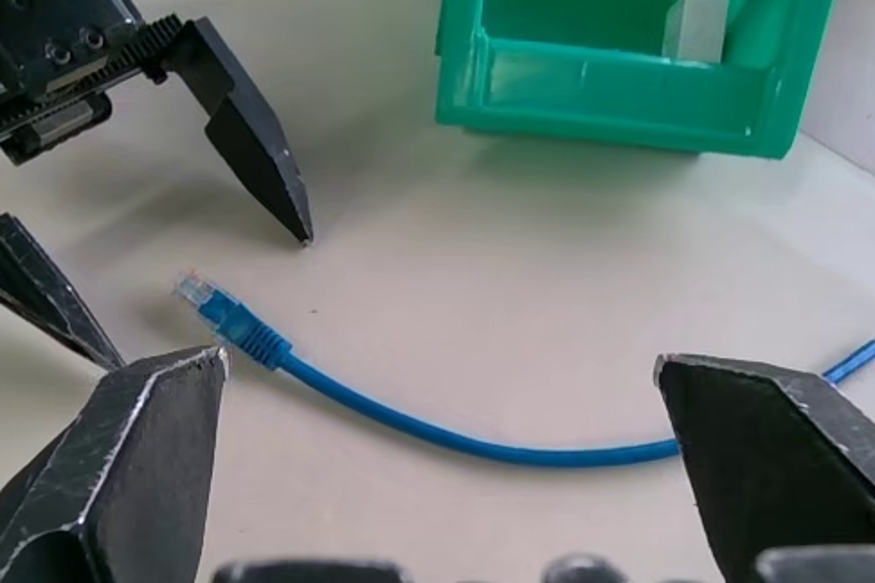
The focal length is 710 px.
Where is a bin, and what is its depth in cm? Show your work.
Location: (618, 89)
Edge pixels: (436, 43), (821, 43)
Span in pixels = 821 − 436 = 385 px
Physical span ≈ 11.5 cm
Depth = focal length × physical span / span in pixels = 710 × 11.5 / 385 = 21.2 cm
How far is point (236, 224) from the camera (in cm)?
24.6
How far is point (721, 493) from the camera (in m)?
0.087
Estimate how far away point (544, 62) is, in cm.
22.0
